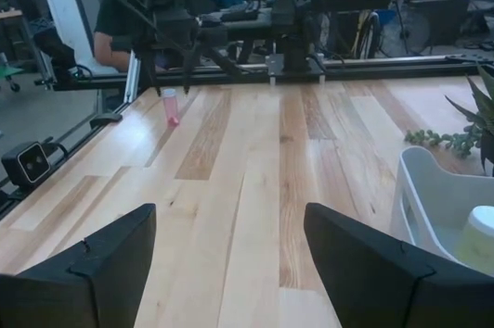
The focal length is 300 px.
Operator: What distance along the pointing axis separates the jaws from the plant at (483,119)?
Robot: 20.3 centimetres
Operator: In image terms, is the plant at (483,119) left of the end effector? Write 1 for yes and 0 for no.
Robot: 0
